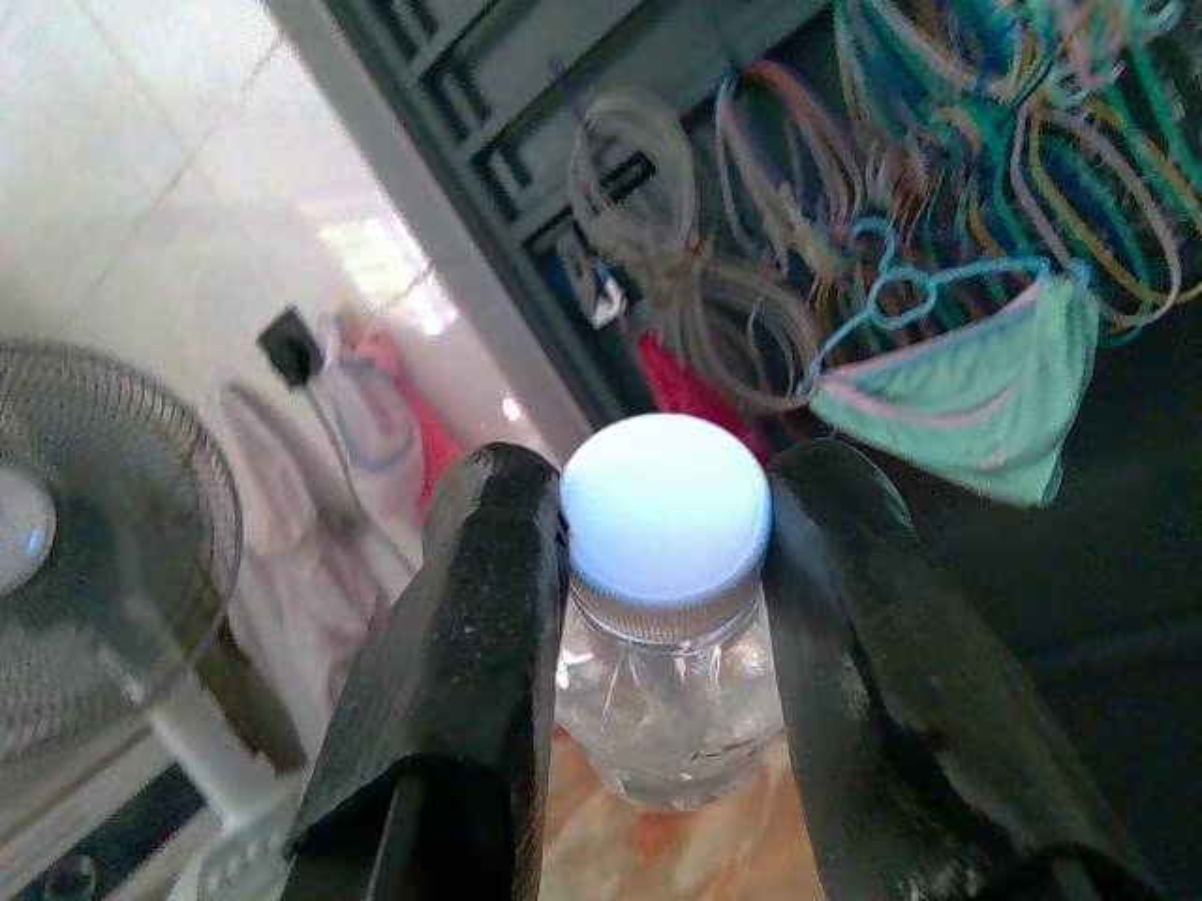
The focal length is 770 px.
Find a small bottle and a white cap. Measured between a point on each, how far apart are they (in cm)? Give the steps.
Small bottle: at (665, 676), depth ≈ 11.1 cm
White cap: at (665, 498), depth ≈ 9.9 cm
Gap in the image plane ≈ 2.7 cm
Depth gap = 11.1 - 9.9 = 1.2 cm
Total distance = sqrt(gap in the image plane^2 + depth gap^2) = sqrt(2.7^2 + 1.2^2) = 3.0 cm
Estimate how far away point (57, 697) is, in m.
0.625
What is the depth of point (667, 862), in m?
0.433
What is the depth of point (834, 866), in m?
0.073
